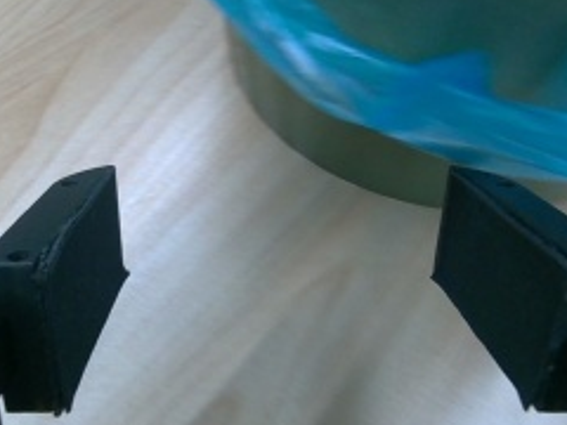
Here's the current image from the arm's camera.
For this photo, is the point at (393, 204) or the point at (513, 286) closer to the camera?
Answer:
Pretty sure it's the point at (513, 286).
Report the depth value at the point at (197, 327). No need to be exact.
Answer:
About 6 in from the camera.
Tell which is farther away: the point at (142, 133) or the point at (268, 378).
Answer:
The point at (142, 133) is deeper.
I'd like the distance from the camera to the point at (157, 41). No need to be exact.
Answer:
The depth is 8 in.
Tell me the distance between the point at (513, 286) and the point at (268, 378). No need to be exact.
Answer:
It's about 3 in.
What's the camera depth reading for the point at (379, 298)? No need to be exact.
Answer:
6 in from the camera.
